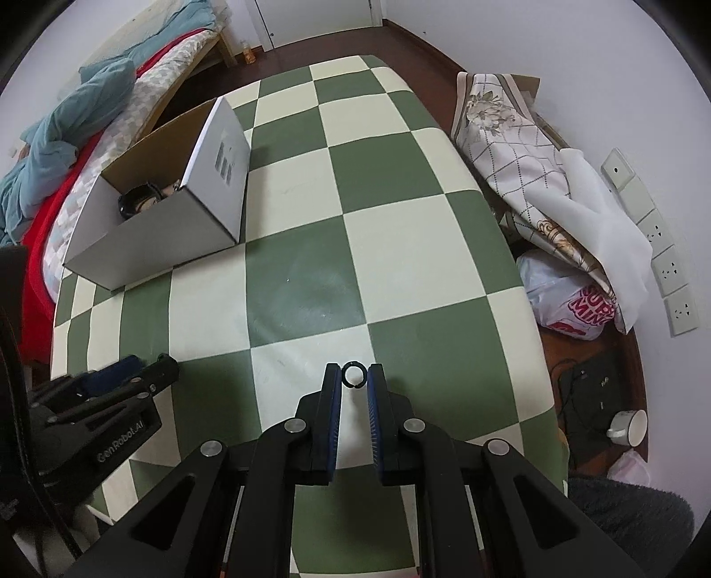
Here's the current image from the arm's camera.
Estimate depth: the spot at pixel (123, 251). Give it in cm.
15.9 cm

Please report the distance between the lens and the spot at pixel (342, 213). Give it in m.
0.187 m

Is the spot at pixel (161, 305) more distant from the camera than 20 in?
no

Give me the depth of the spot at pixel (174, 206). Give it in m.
0.137 m

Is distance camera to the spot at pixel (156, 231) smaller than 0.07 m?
no

